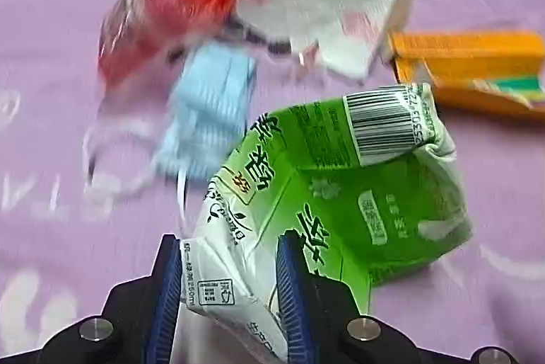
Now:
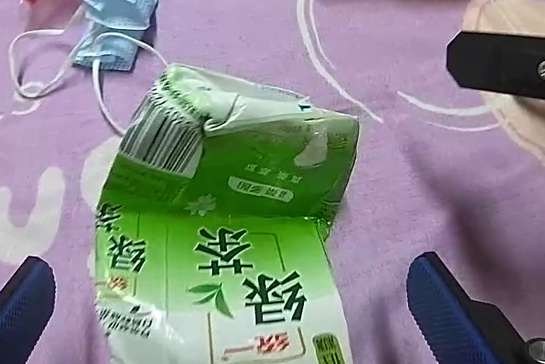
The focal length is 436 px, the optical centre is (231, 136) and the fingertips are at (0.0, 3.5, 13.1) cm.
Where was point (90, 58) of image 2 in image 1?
[177, 168]
